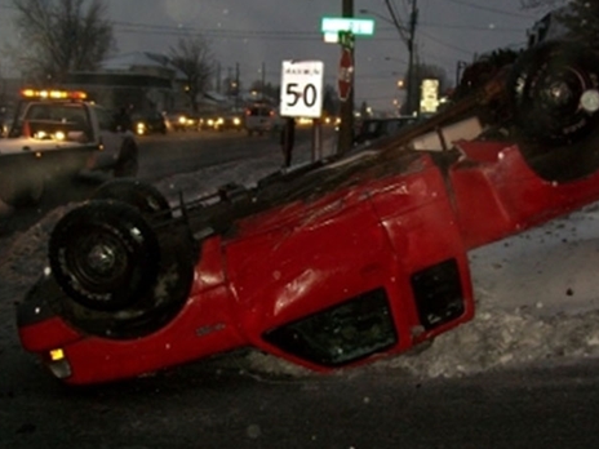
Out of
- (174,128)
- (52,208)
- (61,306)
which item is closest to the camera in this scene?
(61,306)

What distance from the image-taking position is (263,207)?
620 centimetres

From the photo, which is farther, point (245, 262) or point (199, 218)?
point (199, 218)

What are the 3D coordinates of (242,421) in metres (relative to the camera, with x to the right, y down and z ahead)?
(-0.32, 1.10, 5.43)

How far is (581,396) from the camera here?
562cm

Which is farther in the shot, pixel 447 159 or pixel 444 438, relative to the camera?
pixel 447 159

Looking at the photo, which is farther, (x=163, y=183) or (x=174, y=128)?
(x=174, y=128)

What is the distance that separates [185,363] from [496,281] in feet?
11.3

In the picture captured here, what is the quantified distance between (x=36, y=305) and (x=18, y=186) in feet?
29.2

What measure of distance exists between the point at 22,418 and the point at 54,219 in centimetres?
849

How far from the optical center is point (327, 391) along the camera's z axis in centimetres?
593

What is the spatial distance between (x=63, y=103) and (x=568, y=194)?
45.3 ft

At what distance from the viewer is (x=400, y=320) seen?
19.1 ft

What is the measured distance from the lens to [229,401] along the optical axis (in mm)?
5792

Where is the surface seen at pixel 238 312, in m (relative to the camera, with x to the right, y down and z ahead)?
(-0.36, 0.52, 5.74)

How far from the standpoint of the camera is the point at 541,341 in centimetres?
658

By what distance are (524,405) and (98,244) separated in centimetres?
266

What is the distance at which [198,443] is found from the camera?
5103 mm

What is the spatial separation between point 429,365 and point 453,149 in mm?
1417

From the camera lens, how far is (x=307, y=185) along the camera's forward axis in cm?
645

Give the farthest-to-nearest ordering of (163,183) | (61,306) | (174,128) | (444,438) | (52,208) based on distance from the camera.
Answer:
1. (174,128)
2. (163,183)
3. (52,208)
4. (61,306)
5. (444,438)

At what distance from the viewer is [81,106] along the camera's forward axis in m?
18.2

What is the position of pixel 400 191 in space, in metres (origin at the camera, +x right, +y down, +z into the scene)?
(0.61, -0.20, 5.80)
